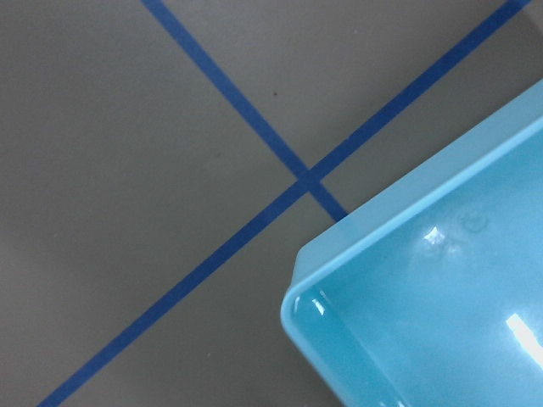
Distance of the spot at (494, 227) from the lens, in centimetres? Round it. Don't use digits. Twenty-six centimetres.
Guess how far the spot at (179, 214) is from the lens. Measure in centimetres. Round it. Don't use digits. Twenty-six centimetres.
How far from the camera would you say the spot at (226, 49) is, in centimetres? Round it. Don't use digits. Twenty-five centimetres.
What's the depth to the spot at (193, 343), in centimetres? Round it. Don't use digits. Twenty-seven centimetres.
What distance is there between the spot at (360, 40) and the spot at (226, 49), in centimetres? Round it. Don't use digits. Nine centimetres.
